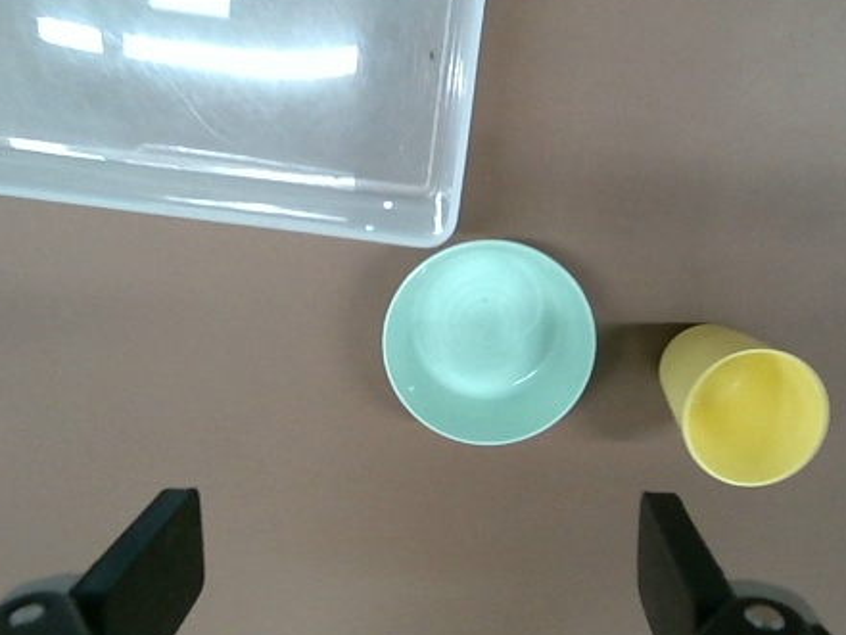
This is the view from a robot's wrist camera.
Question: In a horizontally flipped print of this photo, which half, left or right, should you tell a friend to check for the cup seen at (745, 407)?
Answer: left

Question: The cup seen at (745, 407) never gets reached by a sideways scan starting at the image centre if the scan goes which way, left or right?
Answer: left

